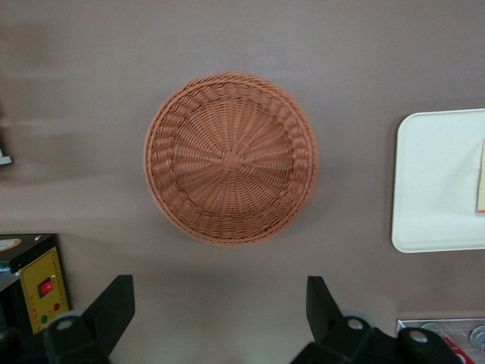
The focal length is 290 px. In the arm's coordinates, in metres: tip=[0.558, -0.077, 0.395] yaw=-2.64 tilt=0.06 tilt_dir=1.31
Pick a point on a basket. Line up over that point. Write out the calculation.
Basket: at (229, 158)
Where the gripper would land: (245, 171)
Gap right in the picture: about -0.026 m
Gap up in the picture: about 0.022 m
Picture right, in the arm's axes = (cos(yaw), sin(yaw)) = (cos(-2.64), sin(-2.64)) = (-0.877, -0.481)
Picture up, in the arm's axes = (-sin(yaw), cos(yaw)) = (0.481, -0.877)
Move = gap right * picture right + gap up * picture up = -0.026 * (-0.877, -0.481) + 0.022 * (0.481, -0.877) = (0.033, -0.007) m
Goal = tip + move = (0.558, -0.077) + (0.033, -0.007) = (0.591, -0.084) m
Distance to move = sqrt(0.033^2 + (-0.007)^2) = 0.034 m
Lined up before the move (within 0.02 m)? 0.034 >= 0.02, so no
